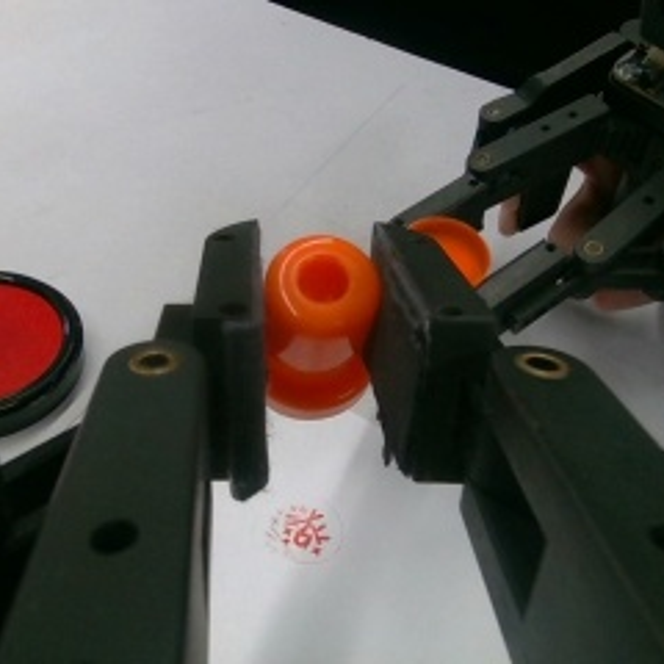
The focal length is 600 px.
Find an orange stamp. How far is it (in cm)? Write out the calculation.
Location: (322, 325)
Edge pixels: (323, 236), (323, 416)
Apparent size = 416 - 236 = 180 px
True size ≈ 3.1 cm
Distance from the camera = focal length * true size / apparent size = 600 * 3.1 / 180 = 10.3 cm
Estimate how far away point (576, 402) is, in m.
0.068
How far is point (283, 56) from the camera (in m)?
0.435
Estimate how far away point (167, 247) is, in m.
0.273
